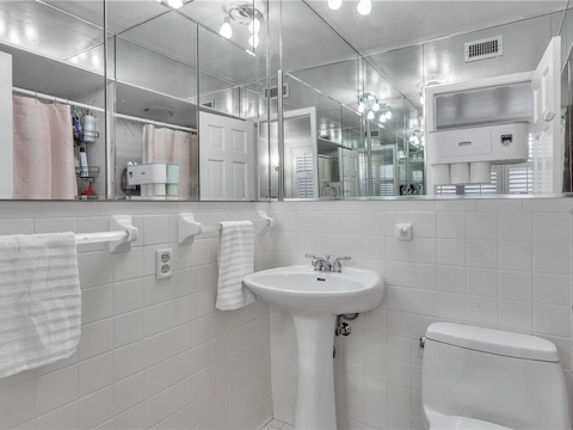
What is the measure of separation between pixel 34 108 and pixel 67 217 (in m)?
0.33

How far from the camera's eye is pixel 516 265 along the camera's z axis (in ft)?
4.37

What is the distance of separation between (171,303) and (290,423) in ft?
3.30

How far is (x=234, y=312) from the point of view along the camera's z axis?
1741mm

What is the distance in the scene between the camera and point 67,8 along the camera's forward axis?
3.81 feet

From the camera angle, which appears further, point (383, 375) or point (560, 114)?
point (383, 375)

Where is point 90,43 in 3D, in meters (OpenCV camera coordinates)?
(-0.65, -0.57, 1.21)

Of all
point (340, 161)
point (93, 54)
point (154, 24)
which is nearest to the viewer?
point (93, 54)

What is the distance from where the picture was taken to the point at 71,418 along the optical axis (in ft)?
3.71

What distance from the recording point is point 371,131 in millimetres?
1715

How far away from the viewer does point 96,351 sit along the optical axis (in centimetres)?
119

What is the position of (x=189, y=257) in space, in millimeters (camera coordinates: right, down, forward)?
(-405, 177, 1511)

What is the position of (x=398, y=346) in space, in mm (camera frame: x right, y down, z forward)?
(500, 589, 1581)

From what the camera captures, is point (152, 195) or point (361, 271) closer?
point (152, 195)

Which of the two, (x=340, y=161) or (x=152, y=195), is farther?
(x=340, y=161)

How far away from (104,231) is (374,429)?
1.45m

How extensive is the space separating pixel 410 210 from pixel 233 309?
3.03 feet

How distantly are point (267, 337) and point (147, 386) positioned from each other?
0.74 meters

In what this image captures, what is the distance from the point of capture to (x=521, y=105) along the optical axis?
136cm

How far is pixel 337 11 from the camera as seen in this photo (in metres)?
1.85

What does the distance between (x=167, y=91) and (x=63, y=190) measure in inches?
24.2

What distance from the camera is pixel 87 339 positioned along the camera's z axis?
1167 mm

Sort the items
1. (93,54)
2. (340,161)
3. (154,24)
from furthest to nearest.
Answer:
(340,161) → (154,24) → (93,54)
